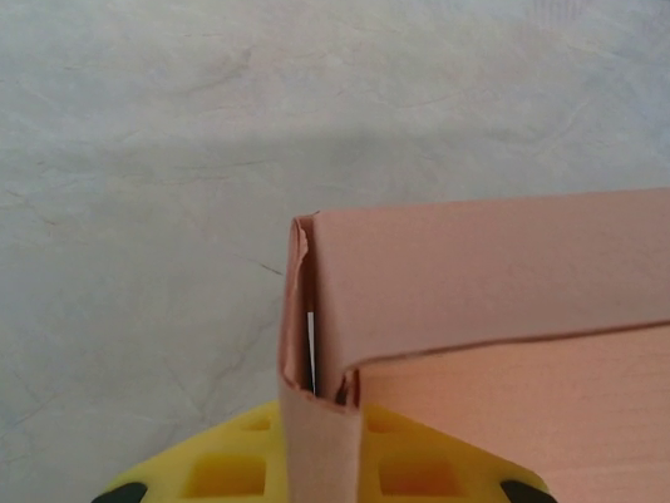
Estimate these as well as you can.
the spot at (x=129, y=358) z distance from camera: 18 cm
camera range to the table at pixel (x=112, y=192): 21 cm
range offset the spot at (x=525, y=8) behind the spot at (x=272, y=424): 34 cm
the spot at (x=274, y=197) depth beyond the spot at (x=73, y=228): 4 cm
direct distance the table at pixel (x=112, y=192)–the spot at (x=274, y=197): 7 cm
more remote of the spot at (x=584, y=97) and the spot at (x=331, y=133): the spot at (x=584, y=97)
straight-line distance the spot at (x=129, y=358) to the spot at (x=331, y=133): 16 cm
